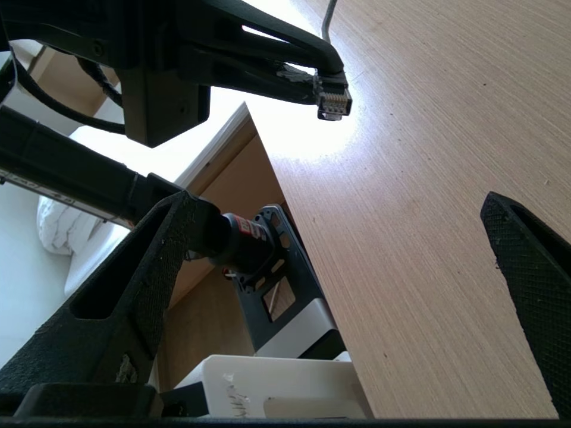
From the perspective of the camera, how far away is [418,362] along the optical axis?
31.8cm

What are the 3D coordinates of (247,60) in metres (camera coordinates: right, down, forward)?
(-0.016, -0.065, 0.165)

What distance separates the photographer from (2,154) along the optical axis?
35.2cm

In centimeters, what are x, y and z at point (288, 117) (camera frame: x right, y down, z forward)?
(0.4, -14.6, 58.7)

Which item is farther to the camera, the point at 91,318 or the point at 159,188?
the point at 159,188

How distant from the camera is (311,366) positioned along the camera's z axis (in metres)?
0.395

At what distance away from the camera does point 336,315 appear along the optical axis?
1.299ft

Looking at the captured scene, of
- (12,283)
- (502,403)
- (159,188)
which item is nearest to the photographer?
(502,403)

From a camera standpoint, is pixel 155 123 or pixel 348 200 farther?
pixel 348 200

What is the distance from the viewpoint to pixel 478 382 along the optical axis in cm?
28.0

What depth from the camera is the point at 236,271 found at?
24.99 inches

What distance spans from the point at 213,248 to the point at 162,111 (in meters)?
0.399

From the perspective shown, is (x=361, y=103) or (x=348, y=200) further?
(x=361, y=103)

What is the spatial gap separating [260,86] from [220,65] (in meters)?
0.020

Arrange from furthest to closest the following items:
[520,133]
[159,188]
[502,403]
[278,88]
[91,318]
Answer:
1. [159,188]
2. [520,133]
3. [502,403]
4. [278,88]
5. [91,318]

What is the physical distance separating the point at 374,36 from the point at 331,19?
0.115 meters

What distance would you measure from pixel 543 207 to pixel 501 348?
4.50 inches

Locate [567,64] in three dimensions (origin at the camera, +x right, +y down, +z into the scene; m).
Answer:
(0.240, -0.128, 0.312)

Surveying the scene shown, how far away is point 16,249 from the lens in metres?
1.859

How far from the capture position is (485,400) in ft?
0.894

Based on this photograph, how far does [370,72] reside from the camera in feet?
1.600

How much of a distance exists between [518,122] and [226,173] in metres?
1.143

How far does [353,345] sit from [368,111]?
27.3 cm
